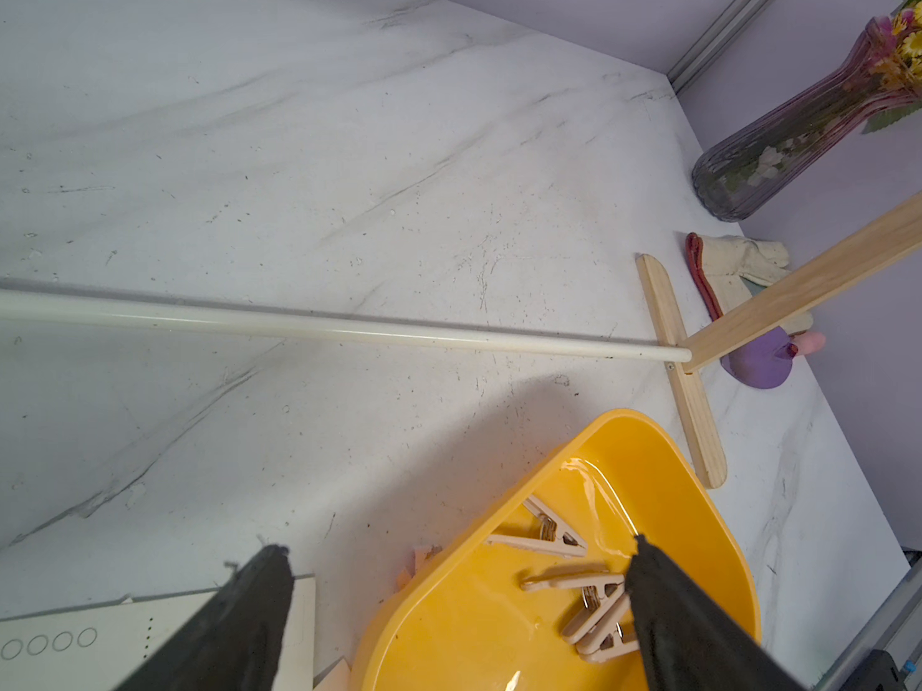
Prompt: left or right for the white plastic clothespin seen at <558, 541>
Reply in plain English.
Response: To reach the white plastic clothespin seen at <558, 541>, the hand has to go right.

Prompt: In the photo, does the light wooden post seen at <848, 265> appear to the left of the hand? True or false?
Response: false

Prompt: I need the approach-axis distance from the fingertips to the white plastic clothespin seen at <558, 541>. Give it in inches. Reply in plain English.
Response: To be level with the white plastic clothespin seen at <558, 541>, the gripper must still advance 4.9 inches.

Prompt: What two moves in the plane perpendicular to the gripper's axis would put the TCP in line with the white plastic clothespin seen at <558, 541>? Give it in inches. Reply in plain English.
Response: The in-plane displacement from the gripper axis to the white plastic clothespin seen at <558, 541> amounts to 2.3 inches to the right and 6.0 inches down.

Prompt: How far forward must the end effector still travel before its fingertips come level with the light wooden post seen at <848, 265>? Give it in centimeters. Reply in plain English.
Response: The forward offset of the light wooden post seen at <848, 265> from the gripper's fingertips along the approach axis is 21.8 centimeters.

